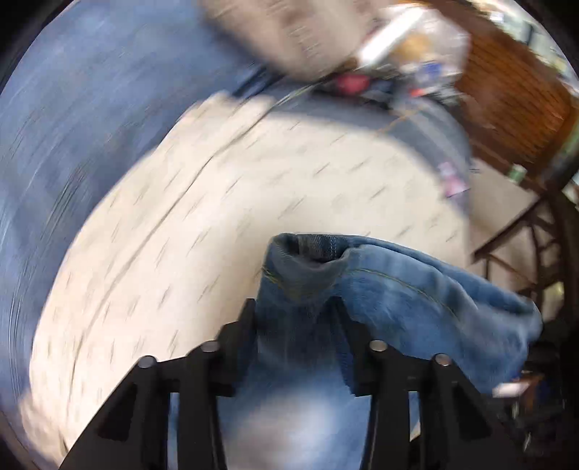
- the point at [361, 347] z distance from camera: 0.074 metres
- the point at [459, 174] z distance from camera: 0.281 metres
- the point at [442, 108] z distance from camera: 0.353 metres
